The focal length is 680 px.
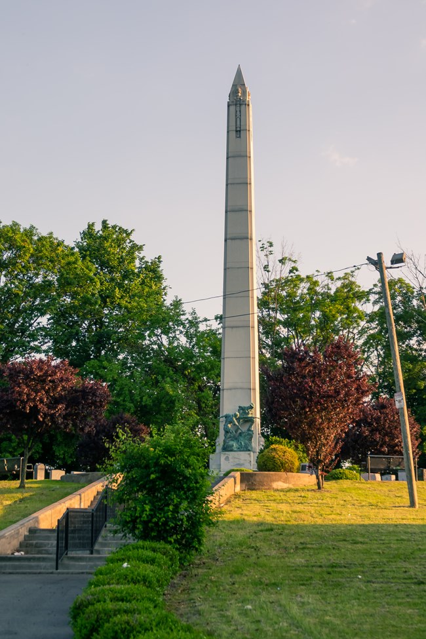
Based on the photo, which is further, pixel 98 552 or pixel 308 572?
pixel 98 552

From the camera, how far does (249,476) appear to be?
2408cm

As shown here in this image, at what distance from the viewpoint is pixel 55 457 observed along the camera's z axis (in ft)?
137

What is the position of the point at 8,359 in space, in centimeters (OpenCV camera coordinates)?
(-1243, 243, 4109)

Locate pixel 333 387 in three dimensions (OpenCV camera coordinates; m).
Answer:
(4.33, 2.42, 24.23)

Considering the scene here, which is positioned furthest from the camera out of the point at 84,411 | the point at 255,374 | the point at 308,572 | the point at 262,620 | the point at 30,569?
the point at 255,374

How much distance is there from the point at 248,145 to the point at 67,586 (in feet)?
80.3

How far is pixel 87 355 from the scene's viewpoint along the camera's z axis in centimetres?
4331

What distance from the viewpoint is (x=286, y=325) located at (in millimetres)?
48156

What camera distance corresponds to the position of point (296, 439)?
25938 mm

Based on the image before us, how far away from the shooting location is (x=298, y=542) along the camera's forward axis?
45.3ft

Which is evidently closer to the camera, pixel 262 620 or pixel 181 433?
pixel 262 620

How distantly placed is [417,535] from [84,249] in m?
36.8

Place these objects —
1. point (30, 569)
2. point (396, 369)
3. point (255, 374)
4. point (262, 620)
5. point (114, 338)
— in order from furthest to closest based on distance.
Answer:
1. point (114, 338)
2. point (255, 374)
3. point (396, 369)
4. point (30, 569)
5. point (262, 620)

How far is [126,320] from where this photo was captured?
42.3 meters

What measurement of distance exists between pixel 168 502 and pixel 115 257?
36084 mm

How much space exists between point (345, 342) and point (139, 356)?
60.3 feet

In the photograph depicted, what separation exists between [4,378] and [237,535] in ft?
44.5

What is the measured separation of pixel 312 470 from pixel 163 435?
49.3 feet

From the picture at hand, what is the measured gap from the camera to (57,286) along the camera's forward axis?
43875 mm

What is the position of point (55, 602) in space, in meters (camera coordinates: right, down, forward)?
(-2.57, 4.62, 11.05)

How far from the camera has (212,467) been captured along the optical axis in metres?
28.8

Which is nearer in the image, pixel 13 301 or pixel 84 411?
pixel 84 411
